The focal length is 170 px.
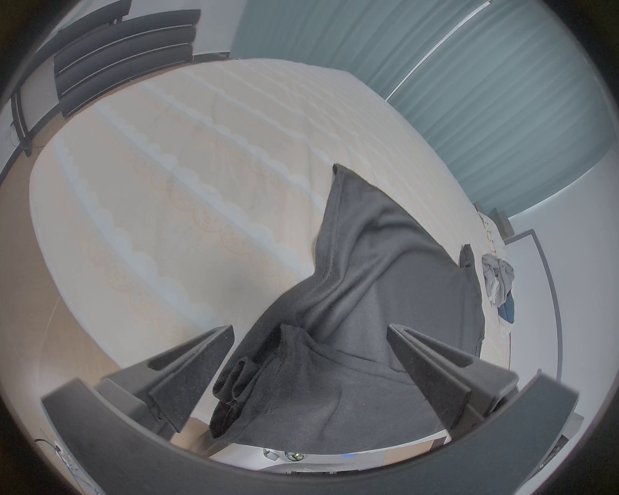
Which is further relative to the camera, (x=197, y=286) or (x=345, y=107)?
(x=345, y=107)

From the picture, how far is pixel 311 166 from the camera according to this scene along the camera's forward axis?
0.654ft

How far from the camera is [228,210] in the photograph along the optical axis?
131mm

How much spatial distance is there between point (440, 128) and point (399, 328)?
1695 mm

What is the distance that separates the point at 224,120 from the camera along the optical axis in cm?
16.5

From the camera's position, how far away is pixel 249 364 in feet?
0.29

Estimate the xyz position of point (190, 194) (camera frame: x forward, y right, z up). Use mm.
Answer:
(119, -99, 45)

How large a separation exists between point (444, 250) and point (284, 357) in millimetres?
361

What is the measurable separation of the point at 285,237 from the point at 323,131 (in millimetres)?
219

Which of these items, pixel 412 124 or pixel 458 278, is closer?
pixel 458 278

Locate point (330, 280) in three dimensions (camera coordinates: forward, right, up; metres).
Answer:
(0.141, 0.020, -0.028)

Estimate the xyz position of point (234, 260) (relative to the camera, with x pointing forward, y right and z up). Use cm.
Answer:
(12.0, -5.6, -0.9)

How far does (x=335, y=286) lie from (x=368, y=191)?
0.15 metres

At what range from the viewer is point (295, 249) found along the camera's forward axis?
0.486 ft

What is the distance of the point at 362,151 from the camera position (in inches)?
11.10

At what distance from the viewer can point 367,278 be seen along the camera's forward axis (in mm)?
162

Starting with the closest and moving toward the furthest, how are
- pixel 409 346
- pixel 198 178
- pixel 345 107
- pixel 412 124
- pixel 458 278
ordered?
pixel 409 346
pixel 198 178
pixel 458 278
pixel 345 107
pixel 412 124

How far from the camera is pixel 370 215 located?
0.642 ft

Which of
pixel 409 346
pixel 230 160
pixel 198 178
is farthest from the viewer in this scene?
pixel 230 160

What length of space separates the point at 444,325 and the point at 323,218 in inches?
10.10

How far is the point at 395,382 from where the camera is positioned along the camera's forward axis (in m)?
0.13

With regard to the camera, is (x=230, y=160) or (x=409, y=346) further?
(x=230, y=160)

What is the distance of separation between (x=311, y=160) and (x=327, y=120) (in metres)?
0.15
